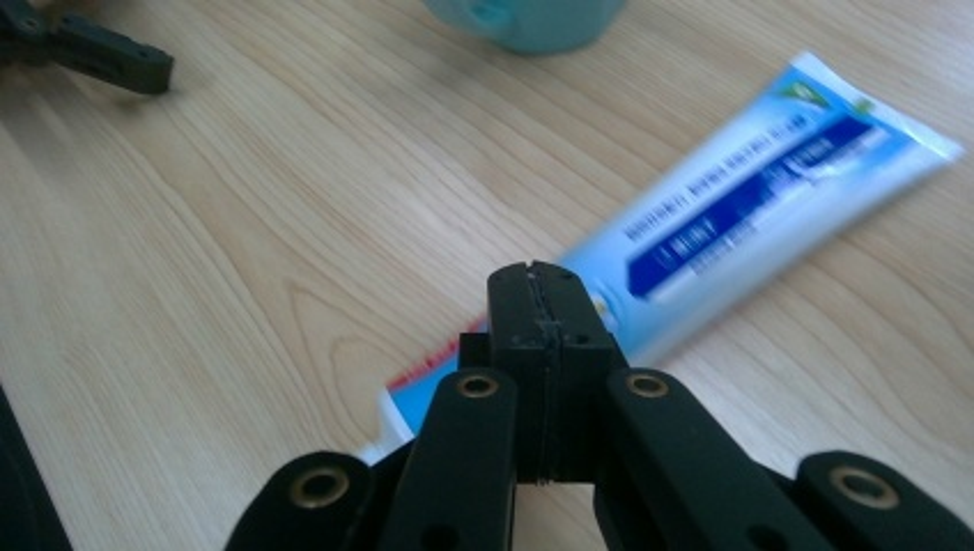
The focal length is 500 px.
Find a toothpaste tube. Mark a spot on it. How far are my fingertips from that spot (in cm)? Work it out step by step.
Where the fingertips would meet: pixel (525, 304), depth ≈ 11.2 cm
Toothpaste tube: pixel (816, 154), depth ≈ 15.0 cm
Ahead = object depth − fingertip depth = 15.0 − 11.2 = 3.8 cm
Right of the fingertips ≈ 9.1 cm
Down from the fingertips ≈ -4.3 cm
Straight-line distance = √(ahead² + right² + down²) = √(3.8² + 9.1² + (-4.3)²) = 10.8 cm
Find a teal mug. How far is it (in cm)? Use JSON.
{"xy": [531, 26], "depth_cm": 19.8}
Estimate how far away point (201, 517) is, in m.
0.152
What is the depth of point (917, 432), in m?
0.133
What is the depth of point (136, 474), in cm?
16.0
